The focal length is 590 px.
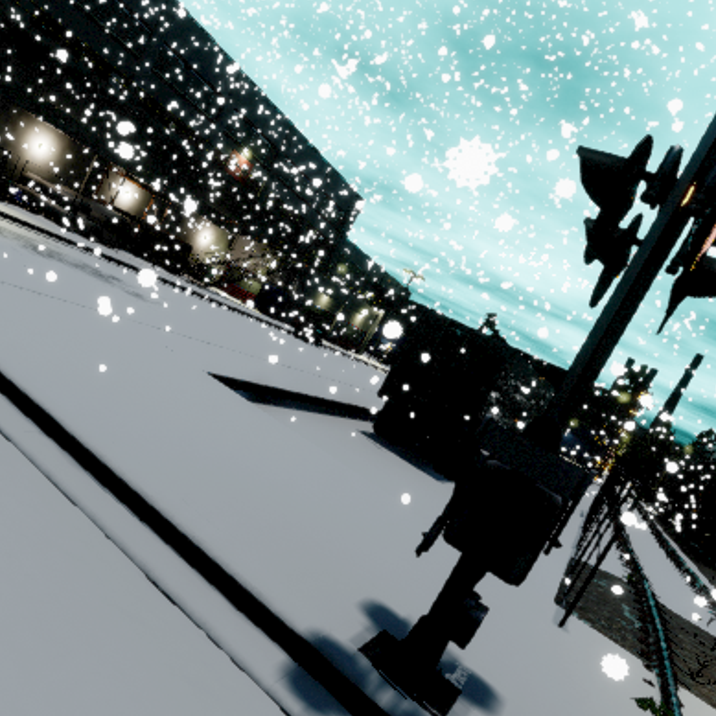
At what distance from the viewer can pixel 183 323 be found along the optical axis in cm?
1849

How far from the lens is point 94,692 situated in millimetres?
2886

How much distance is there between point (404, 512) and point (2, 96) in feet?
102

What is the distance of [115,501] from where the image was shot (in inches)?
186

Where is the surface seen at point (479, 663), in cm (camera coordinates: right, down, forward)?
(99, 261, 522)

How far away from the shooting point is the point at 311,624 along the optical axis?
13.7ft

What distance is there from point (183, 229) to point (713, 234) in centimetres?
4420

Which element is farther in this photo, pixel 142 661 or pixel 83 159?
pixel 83 159

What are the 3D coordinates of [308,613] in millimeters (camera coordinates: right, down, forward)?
(-392, 1879, 4300)

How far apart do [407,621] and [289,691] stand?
1.74 m

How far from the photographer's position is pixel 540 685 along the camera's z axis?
5510 millimetres

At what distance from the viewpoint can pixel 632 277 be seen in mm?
3741

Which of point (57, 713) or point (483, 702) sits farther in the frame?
point (483, 702)

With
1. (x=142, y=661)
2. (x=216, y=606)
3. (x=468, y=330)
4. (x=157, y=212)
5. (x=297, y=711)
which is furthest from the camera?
(x=157, y=212)

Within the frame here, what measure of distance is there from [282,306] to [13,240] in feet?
94.6

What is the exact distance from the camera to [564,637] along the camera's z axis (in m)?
7.24

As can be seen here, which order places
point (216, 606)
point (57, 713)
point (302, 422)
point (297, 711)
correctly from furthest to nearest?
point (302, 422) → point (216, 606) → point (297, 711) → point (57, 713)

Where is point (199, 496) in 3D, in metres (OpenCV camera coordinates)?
(-1.51, 1.30, 5.36)

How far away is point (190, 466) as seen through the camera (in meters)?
5.95

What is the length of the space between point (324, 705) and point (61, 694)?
170 centimetres

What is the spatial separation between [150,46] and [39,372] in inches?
1396

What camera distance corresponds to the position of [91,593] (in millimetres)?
3594

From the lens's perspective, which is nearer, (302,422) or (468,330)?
(302,422)
